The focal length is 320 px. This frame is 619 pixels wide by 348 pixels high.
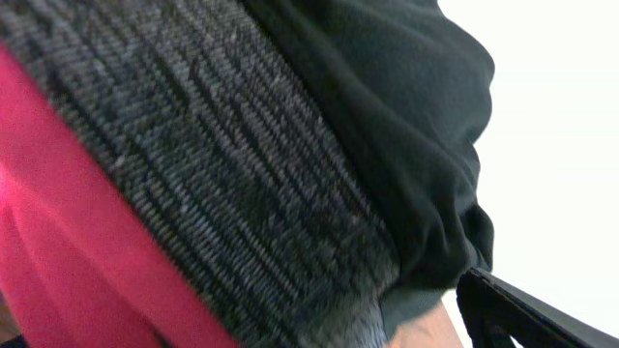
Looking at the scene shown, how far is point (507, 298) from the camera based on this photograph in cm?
7.3

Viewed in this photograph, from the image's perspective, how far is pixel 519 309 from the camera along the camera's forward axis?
68 mm

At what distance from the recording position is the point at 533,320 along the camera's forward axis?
65mm

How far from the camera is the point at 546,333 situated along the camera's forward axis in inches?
2.42

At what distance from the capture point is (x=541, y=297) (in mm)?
368

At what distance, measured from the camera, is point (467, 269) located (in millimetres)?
92

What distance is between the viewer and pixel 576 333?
58 millimetres

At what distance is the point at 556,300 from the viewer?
35.9cm

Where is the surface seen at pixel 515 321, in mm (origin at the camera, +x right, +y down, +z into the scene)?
(46, 33, 70)

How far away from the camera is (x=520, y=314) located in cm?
6.8
